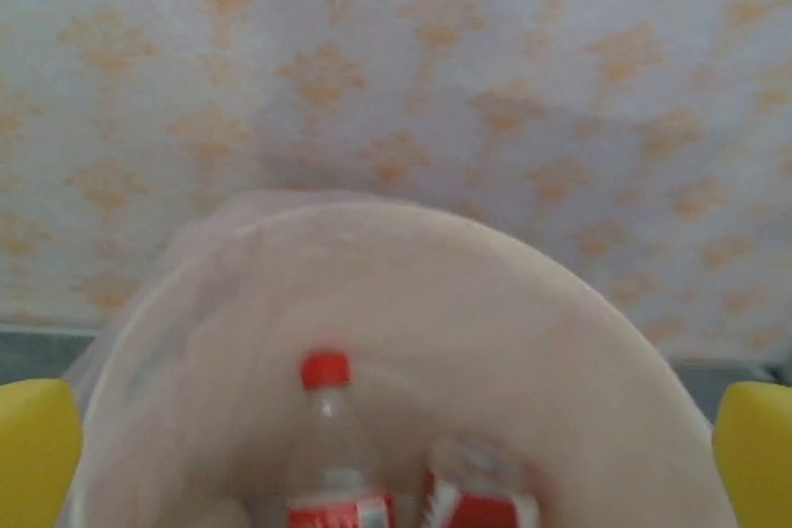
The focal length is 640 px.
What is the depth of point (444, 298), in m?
0.371
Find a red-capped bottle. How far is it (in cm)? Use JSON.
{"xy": [338, 502], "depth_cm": 34.5}
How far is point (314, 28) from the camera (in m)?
0.426
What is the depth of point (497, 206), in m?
0.555
